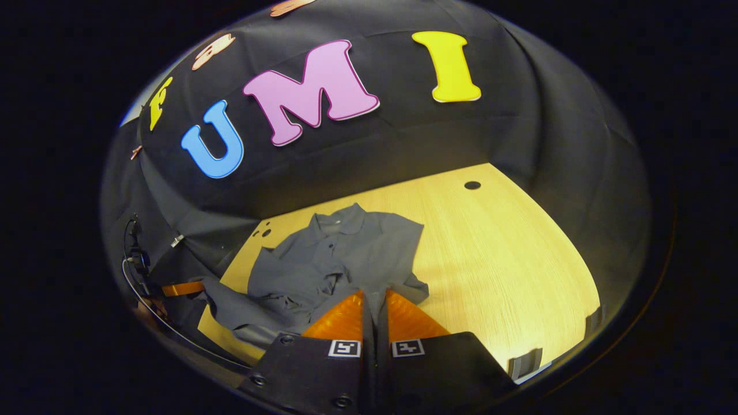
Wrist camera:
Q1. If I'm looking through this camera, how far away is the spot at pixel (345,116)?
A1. 45.5 cm.

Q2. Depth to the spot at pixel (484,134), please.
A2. 49.3 cm.

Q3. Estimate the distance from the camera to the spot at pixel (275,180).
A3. 62.7 cm.

